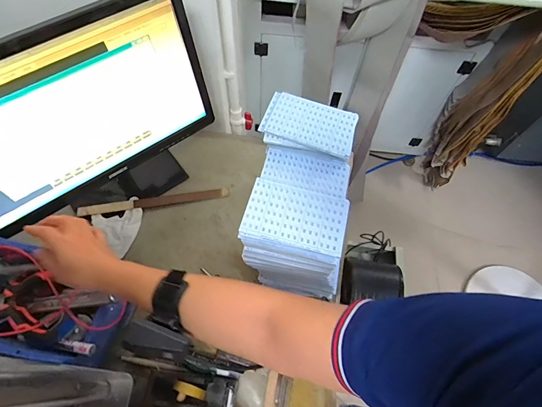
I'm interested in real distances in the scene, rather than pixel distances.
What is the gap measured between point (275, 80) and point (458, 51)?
0.623 meters

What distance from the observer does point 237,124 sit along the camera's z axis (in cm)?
90.1

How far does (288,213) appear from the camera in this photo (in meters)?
0.428

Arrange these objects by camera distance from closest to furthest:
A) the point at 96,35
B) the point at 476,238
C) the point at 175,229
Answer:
1. the point at 96,35
2. the point at 175,229
3. the point at 476,238

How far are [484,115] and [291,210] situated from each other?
3.349 feet

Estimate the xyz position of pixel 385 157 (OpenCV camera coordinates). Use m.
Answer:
(0.574, -0.227, 1.613)

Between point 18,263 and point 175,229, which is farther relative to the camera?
point 175,229

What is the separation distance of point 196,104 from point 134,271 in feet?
1.188

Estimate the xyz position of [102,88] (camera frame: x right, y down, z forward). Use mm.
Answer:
(-269, -183, 514)

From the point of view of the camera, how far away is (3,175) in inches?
19.43

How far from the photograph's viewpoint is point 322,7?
2.383ft

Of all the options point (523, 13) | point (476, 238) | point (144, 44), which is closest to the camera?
point (144, 44)

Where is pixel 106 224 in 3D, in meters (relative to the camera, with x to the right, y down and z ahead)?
(-0.326, 0.041, 0.639)

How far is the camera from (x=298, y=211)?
0.430m

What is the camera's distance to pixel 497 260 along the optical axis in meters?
1.306

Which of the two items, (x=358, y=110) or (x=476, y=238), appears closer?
(x=358, y=110)

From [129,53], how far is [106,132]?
0.143m

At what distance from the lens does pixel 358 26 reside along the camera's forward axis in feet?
2.571

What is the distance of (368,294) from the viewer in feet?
2.370

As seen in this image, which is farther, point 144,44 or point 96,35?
point 144,44

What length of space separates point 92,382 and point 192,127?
47.0 cm

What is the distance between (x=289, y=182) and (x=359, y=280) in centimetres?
36.5

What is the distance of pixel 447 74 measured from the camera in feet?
3.776
